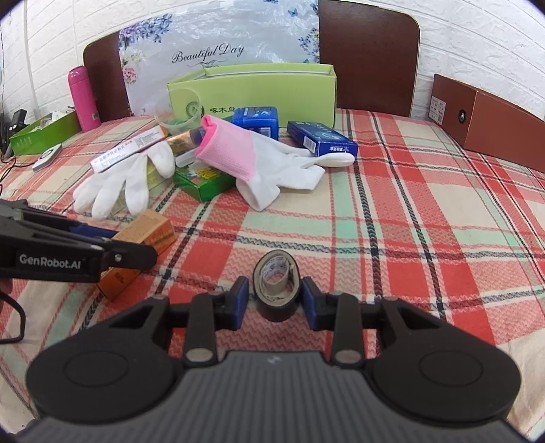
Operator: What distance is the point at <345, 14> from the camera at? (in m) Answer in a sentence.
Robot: The camera sees the point at <345, 14> at a depth of 0.356 meters.
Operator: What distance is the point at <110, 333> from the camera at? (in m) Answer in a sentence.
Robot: The camera sees the point at <110, 333> at a depth of 0.057 meters.
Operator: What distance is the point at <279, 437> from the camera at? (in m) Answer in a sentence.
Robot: The camera sees the point at <279, 437> at a depth of 0.033 meters.
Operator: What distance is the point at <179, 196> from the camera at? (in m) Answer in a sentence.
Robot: The camera sees the point at <179, 196> at a depth of 0.254 meters.
